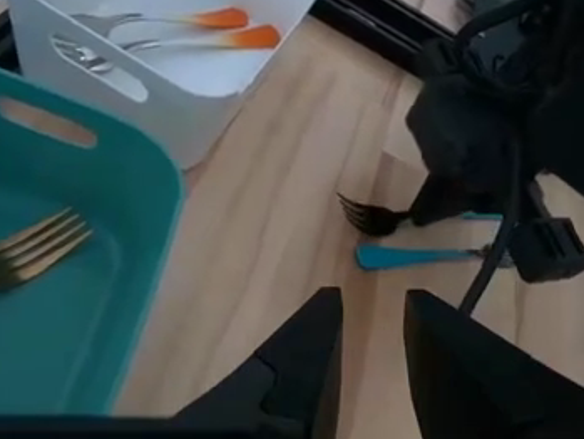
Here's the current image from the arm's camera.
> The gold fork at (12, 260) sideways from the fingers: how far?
left by 171 millimeters
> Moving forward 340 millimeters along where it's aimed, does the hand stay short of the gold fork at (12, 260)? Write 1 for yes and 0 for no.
0
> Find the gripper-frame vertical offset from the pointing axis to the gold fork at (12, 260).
down by 54 millimeters
